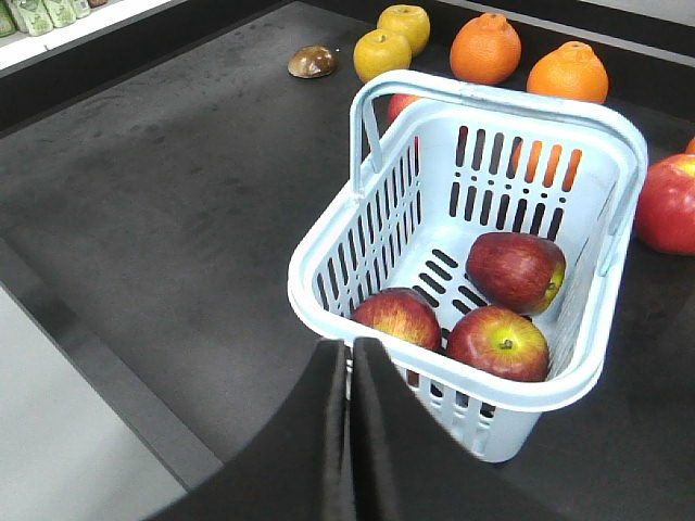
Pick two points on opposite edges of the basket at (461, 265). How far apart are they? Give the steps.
Real size ≈ 19.8 cm
Endpoints: (308, 232), (616, 299)
Size in pixels = √((616 − 308)² + (299 − 232)²) = 315 px
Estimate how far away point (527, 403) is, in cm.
28.7
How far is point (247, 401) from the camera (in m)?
0.452
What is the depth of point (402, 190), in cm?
49.1
